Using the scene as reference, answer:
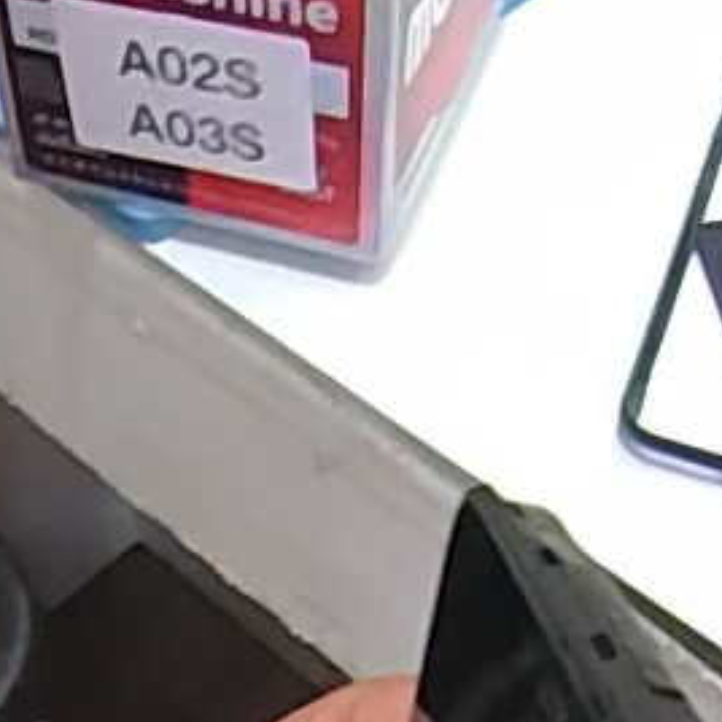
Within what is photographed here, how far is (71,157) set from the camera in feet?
1.170

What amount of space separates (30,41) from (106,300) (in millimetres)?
75

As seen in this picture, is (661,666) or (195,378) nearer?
(661,666)

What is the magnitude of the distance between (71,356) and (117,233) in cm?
7.3

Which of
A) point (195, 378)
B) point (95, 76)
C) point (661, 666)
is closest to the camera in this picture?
point (661, 666)

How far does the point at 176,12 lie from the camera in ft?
1.039

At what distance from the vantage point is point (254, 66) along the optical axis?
320mm

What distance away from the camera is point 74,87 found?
341mm

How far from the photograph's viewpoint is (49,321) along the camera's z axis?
16.94 inches

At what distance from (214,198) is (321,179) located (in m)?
0.030

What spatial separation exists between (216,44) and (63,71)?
42 mm

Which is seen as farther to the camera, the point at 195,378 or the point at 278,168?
the point at 195,378

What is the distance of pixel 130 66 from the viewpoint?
332mm

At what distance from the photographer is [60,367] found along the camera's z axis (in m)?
0.442

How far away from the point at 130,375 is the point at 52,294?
1.28 inches

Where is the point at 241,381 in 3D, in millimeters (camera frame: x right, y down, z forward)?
(-29, 5, 366)

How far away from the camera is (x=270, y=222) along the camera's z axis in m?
0.350

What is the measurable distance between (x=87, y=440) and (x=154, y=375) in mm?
66

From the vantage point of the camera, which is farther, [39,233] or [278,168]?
[39,233]

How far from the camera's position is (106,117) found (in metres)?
0.344

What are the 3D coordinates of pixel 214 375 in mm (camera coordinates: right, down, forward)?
(-37, 4, 374)

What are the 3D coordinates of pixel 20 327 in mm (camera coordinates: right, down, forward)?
(-102, -10, 448)

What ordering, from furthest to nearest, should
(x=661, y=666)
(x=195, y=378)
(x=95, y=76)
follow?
1. (x=195, y=378)
2. (x=95, y=76)
3. (x=661, y=666)
